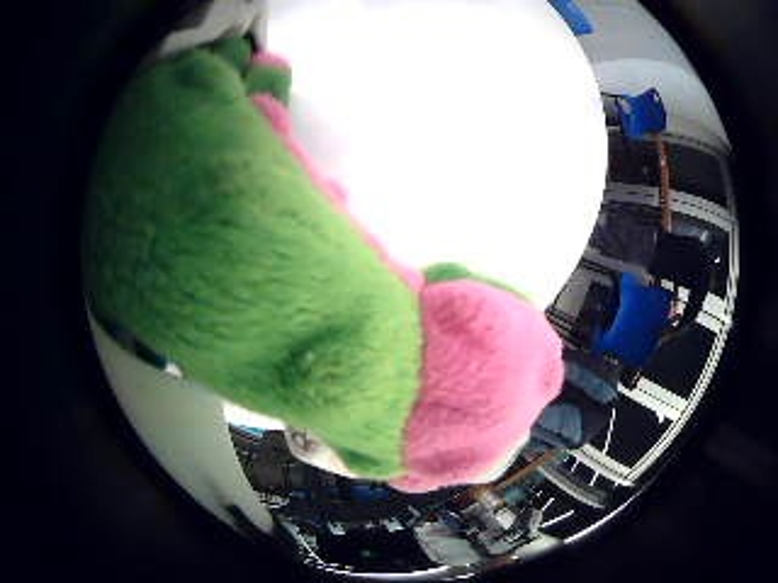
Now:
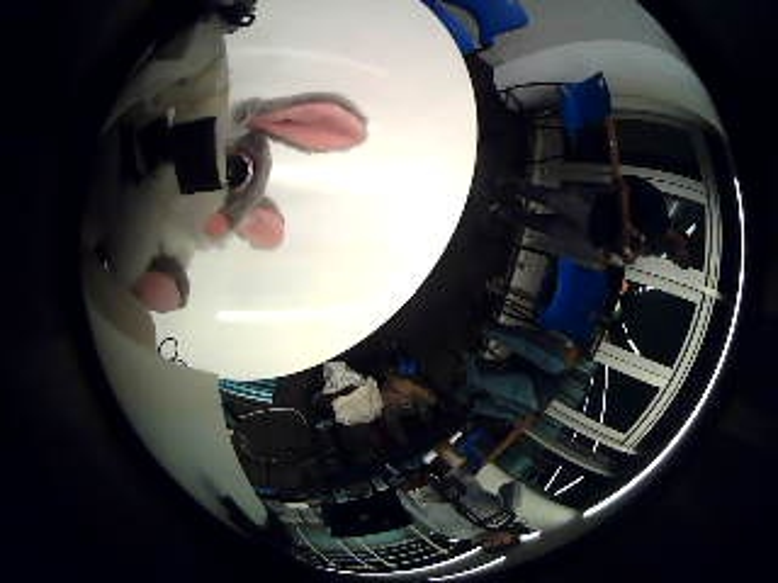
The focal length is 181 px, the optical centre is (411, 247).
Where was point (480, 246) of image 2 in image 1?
hidden
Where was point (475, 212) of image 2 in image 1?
hidden
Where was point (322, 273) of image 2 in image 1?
[494, 152]
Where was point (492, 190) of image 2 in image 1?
hidden
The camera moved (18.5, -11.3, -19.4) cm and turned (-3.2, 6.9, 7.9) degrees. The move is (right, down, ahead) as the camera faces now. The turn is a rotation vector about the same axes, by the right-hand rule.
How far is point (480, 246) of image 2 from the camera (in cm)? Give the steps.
Same point in image 1: hidden, so can't triangulate
Estimated depth ~ 169.9 cm
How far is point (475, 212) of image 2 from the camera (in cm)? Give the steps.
Same point in image 1: hidden, so can't triangulate
Estimated depth ~ 156.6 cm
